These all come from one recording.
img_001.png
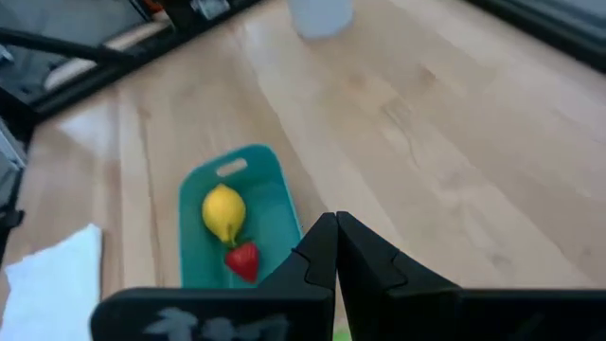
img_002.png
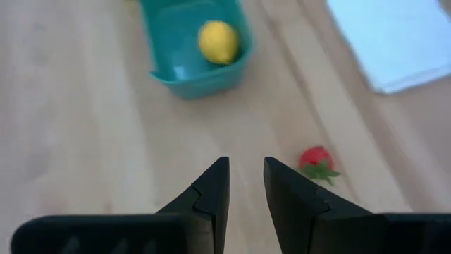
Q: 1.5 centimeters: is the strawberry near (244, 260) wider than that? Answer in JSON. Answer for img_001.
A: {"answer": true}
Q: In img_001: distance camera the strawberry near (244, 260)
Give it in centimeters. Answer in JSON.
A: {"answer_cm": 27.0}
